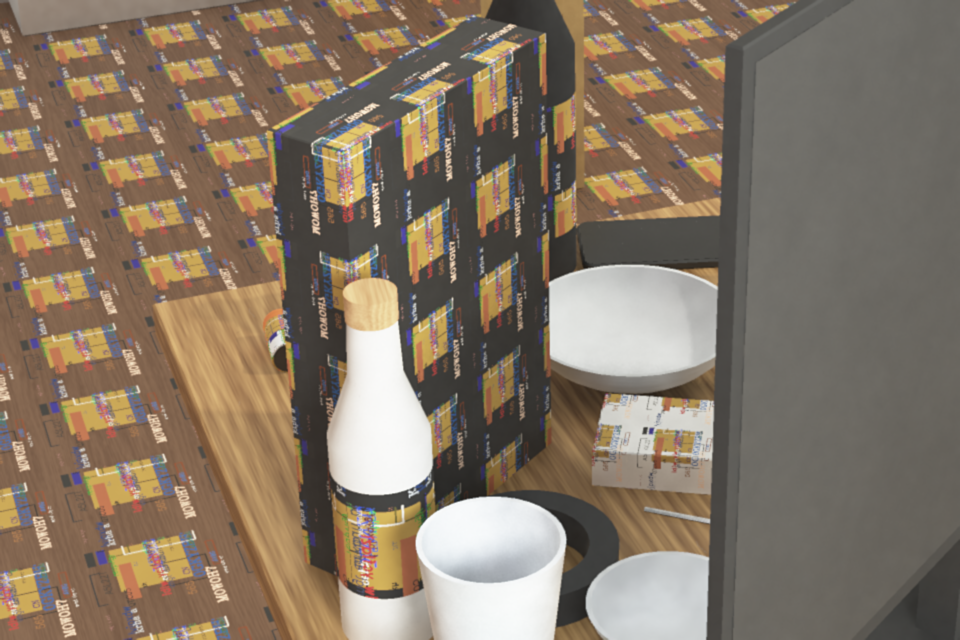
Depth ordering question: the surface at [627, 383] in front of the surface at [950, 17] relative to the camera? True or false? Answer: false
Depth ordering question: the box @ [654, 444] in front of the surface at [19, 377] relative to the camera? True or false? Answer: true
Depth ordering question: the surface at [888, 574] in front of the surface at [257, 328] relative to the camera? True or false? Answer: true
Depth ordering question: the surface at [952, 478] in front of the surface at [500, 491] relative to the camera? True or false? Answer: true
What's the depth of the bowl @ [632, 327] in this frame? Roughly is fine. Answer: roughly 5 feet
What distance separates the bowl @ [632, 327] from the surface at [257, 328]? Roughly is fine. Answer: roughly 1 foot
